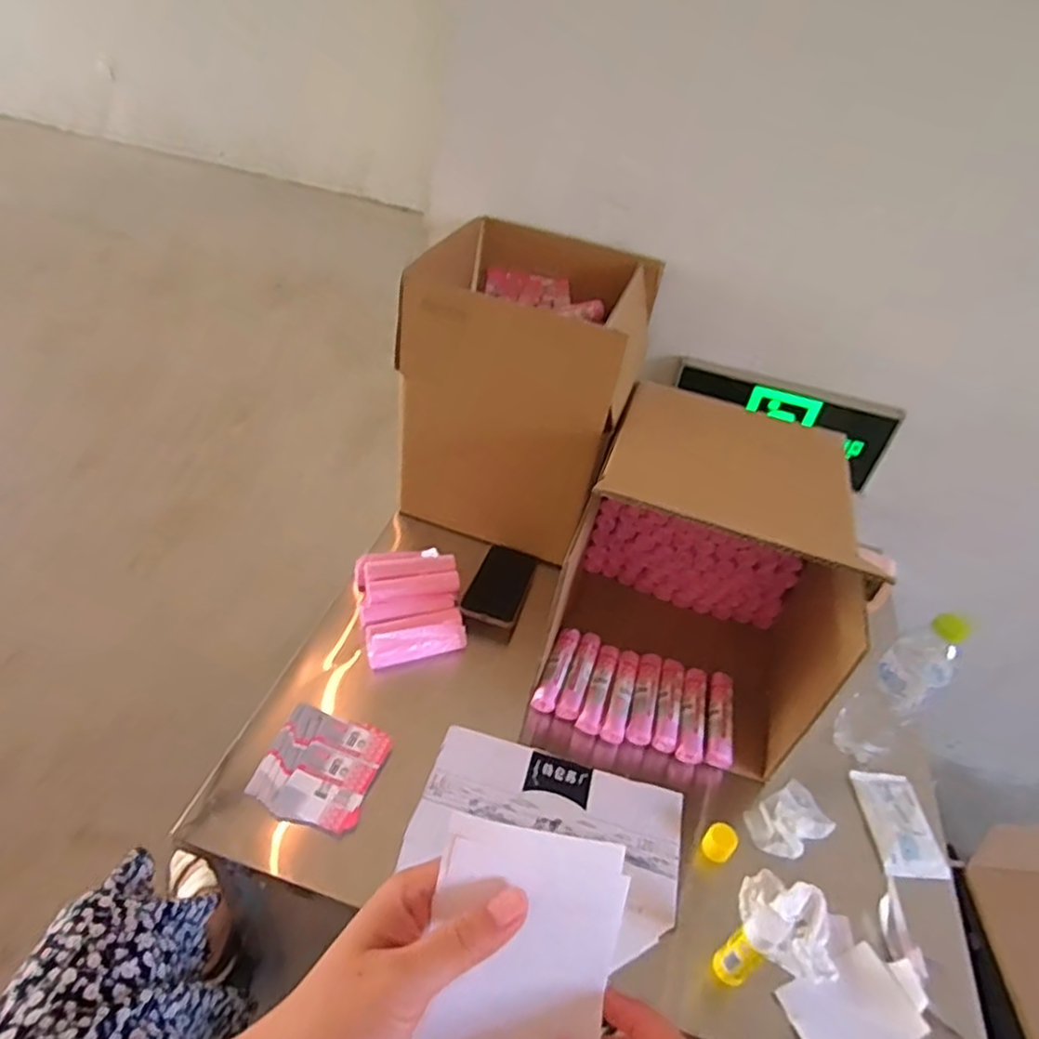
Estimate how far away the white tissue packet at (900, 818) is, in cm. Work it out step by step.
Opposite edges: (850, 771), (950, 878)
Actual span ≈ 16.8 cm
Apparent span = √((950 - 850)² + (878 - 771)²) = 146 px
Focal length ≈ 670 px
Distance from the camera = focal length × actual span / apparent span = 670 × 16.8 / 146 = 77.1 cm
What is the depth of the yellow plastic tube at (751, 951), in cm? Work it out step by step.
Opposite edges: (780, 915), (715, 980)
Actual span ≈ 8.2 cm
Apparent span = √((780 - 715)² + (980 - 915)²) = 92 px
Distance from the camera = focal length × actual span / apparent span = 670 × 8.2 / 92 = 59.7 cm
